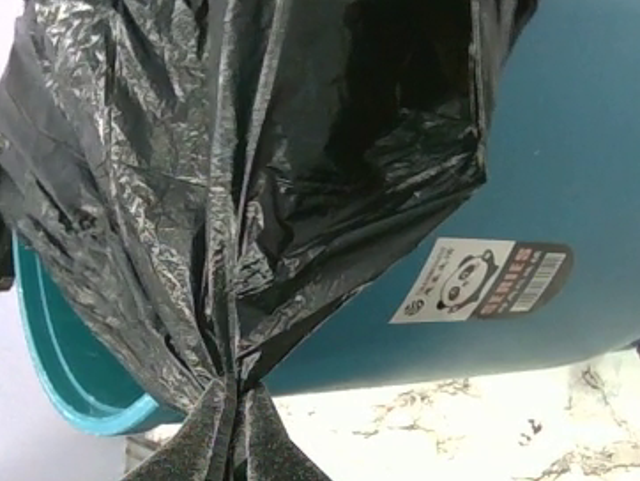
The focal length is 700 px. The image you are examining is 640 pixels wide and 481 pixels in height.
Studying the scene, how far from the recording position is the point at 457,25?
0.142 metres

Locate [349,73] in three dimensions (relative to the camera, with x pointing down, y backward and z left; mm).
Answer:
(-32, -138, -5)

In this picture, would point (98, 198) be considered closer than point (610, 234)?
Yes

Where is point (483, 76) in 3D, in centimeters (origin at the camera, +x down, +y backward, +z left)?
(-3.2, -14.4, -3.2)

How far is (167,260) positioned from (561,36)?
14.3cm

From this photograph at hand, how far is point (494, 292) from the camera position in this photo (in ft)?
0.709

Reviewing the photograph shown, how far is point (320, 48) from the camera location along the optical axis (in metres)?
0.136

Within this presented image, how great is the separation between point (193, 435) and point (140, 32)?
0.101 metres

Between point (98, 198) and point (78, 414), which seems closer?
point (98, 198)

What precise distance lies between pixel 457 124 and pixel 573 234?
0.099 m

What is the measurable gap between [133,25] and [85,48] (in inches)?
0.64

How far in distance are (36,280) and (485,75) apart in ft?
0.751

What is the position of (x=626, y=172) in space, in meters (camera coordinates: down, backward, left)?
(-0.022, -0.237, -0.101)

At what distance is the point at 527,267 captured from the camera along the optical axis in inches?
8.57

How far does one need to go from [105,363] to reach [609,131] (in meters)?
0.202

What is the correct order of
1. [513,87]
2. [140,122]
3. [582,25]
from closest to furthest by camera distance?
[140,122] → [513,87] → [582,25]

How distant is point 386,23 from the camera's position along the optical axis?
14.0 centimetres

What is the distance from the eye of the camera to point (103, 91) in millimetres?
166

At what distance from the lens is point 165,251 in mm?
147

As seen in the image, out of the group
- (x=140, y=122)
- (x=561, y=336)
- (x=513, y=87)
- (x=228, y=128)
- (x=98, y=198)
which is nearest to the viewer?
(x=228, y=128)

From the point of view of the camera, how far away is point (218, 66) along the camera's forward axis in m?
0.138

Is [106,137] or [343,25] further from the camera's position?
[106,137]

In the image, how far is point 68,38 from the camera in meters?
0.175
